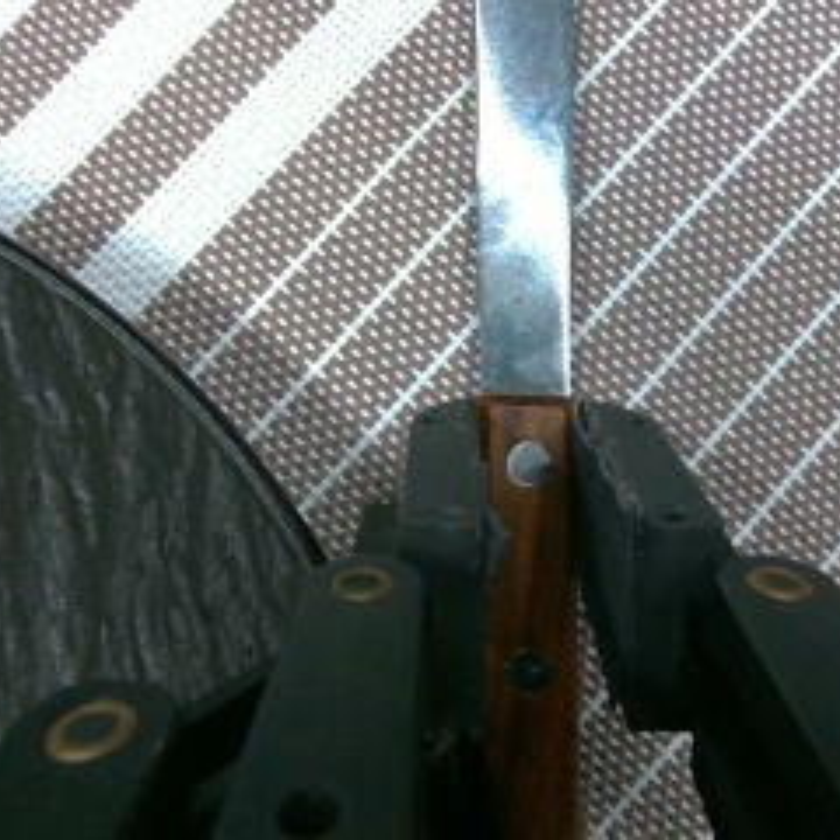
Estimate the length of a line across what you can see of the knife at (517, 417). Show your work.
True span ≈ 1.1 cm
Edge pixels: (479, 418), (567, 417)
Apparent span = √((567 - 479)² + (418 - 417)²) = 88 px
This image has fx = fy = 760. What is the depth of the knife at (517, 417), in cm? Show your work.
Distance = focal length × true span / apparent span = 760 × 1.1 / 88 = 9.5 cm
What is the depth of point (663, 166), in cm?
11.6
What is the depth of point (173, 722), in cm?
5.7
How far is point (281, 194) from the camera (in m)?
0.114
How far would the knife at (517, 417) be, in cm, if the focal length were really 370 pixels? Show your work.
Distance = focal length × true span / apparent span = 370 × 1.1 / 88 = 4.6 cm
